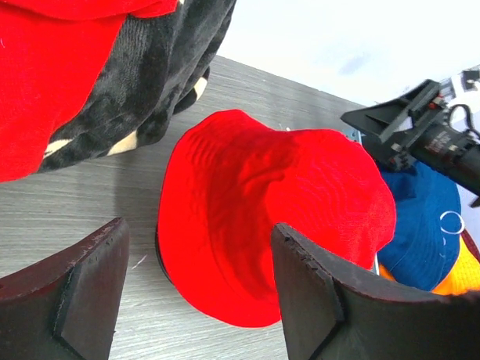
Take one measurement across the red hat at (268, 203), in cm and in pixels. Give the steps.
Physical size ≈ 20.1 cm
Edge pixels: (163, 265), (363, 149)
Size in the image = √((363 − 163)² + (265 − 149)²) = 231 px
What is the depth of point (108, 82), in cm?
23.6
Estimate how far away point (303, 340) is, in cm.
9.9
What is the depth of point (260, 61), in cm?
59.4
